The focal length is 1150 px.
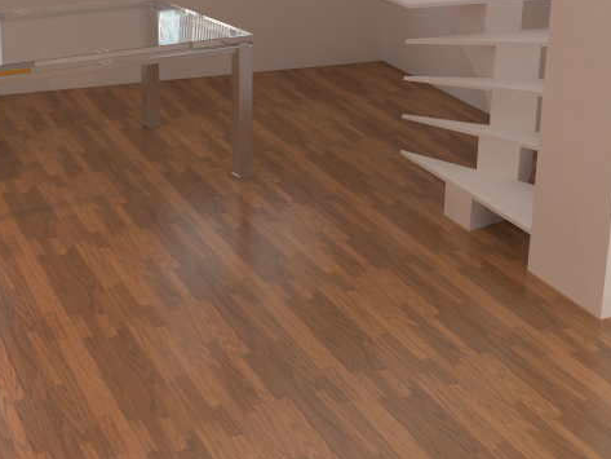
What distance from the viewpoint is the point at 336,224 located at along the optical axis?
5338 millimetres

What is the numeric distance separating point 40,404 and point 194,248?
4.39 ft

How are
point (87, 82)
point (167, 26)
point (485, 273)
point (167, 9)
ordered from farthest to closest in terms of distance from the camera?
1. point (87, 82)
2. point (167, 9)
3. point (167, 26)
4. point (485, 273)

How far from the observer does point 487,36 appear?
566 cm

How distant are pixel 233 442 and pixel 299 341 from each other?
695 mm

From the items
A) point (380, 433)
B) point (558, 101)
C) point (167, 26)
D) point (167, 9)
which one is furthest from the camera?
point (167, 9)

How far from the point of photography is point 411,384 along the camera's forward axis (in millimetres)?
4007

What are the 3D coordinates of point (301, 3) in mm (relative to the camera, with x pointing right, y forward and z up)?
(-28, 7800, 1555)

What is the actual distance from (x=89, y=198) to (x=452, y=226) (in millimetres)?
1751

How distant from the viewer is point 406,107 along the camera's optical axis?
712cm

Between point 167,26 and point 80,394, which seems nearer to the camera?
point 80,394

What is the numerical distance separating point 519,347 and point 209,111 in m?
3.23

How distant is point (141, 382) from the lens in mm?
4002

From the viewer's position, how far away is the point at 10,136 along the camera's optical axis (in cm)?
644

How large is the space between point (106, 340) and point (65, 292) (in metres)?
0.45

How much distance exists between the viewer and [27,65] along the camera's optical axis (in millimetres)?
5025

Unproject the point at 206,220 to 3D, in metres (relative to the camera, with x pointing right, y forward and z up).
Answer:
(-0.46, 5.36, 0.04)

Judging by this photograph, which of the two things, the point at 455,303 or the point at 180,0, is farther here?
the point at 180,0

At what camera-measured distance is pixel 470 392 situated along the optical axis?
396 cm

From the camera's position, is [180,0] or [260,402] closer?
[260,402]

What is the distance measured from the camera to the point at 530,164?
18.1 feet

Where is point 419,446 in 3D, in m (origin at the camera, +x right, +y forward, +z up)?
(0.36, 3.66, -0.68)

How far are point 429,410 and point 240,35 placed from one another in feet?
8.01
